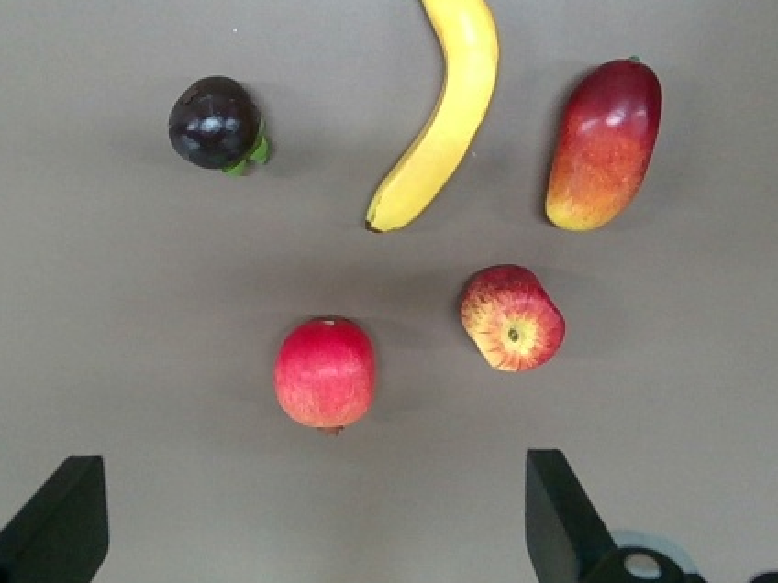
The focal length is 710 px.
Q: Vertical offset of the banana w.r.t. gripper axis, end-effector frame. In meters, please. Answer in a sentence.
A: In the end effector's frame, the banana's up/down displacement from the approach line is 0.160 m up.
Q: I need to center on the banana. Shift left or right? Answer in a sentence.
A: With respect to the fingers, the banana is located on the right.
Q: If the hand keeps moving straight where it points, how far until the fingertips are level with the banana in meters? Answer in a sentence.
A: Measured along the approach axis, the fingertips are short of the banana by 0.311 m.
